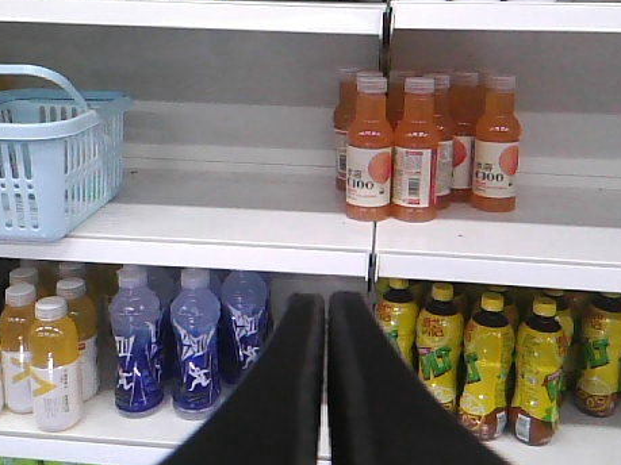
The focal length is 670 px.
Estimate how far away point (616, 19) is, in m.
0.702
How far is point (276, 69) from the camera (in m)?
1.122
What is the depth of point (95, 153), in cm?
90.1
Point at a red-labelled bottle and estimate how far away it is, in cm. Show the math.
Location: (371, 135)
Edge pixels: (366, 219), (372, 77)
Size in pixels = sqrt((372 - 366)^2 + (219 - 77)^2) = 142 px
Real size ≈ 19.4 cm
Depth = focal length * real size / size in pixels = 670 * 19.4 / 142 = 91.5 cm
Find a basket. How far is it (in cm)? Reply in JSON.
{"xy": [25, 161], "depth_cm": 78.9}
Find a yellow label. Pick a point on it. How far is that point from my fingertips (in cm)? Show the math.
Where the fingertips would meet: at (321, 342), depth ≈ 12.0 cm
Yellow label: at (440, 331), depth ≈ 92.8 cm
Ahead = object depth - fingertip depth = 92.8 - 12.0 = 80.8 cm
Right of the fingertips ≈ 16.5 cm
Down from the fingertips ≈ 18.6 cm
Straight-line distance = sqrt(ahead^2 + right^2 + down^2) = sqrt(80.8^2 + 16.5^2 + 18.6^2) = 84.5 cm
